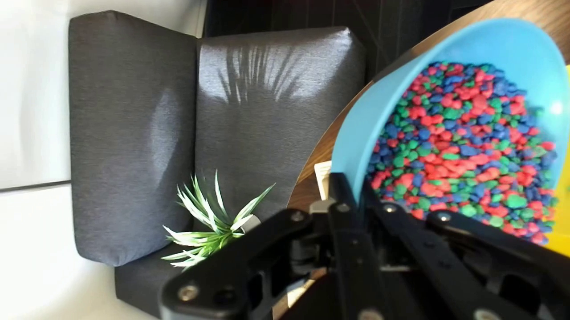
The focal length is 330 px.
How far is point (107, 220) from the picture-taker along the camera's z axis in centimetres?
117.8

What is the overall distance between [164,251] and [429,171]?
1297mm

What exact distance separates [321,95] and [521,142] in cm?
87.7

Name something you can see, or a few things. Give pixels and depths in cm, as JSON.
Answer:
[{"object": "content", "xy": [463, 147], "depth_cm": 21.2}, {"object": "blue bowl", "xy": [507, 47], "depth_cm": 19.7}]

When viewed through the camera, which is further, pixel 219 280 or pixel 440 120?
pixel 440 120

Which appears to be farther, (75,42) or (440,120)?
(75,42)

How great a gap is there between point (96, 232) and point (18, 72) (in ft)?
1.910

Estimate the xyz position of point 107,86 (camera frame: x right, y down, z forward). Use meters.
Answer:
(-0.607, -0.253, 1.100)

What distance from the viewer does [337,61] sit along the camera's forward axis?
1056 mm

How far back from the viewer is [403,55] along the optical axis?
35.8cm

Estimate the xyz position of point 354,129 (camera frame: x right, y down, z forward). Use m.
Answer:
(0.035, -0.017, 0.172)

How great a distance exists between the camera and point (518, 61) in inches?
8.07

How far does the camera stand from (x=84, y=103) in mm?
1117

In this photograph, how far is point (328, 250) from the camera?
0.122 metres

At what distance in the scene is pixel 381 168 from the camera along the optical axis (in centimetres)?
21.0

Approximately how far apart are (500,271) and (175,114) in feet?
4.116

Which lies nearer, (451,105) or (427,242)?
(427,242)

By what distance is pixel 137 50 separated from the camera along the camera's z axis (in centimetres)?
111.6
